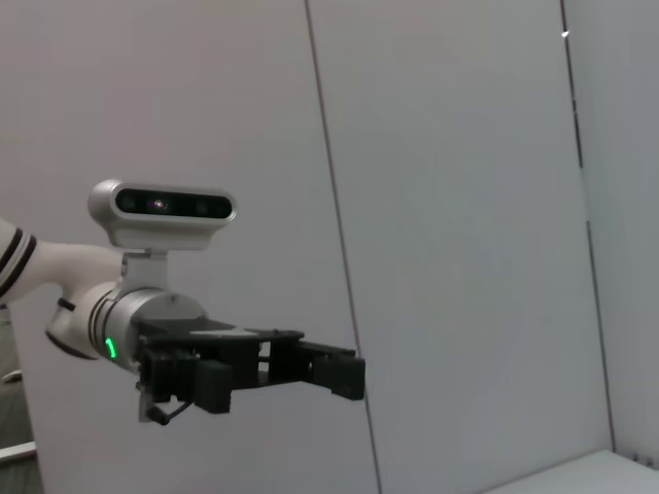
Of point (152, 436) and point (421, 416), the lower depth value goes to point (152, 436).
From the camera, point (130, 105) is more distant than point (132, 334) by 272 millimetres.
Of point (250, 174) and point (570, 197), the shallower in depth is point (250, 174).
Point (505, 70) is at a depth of 852 millimetres.
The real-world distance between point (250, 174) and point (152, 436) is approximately 327 millimetres.
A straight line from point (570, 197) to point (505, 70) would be 206 millimetres long.
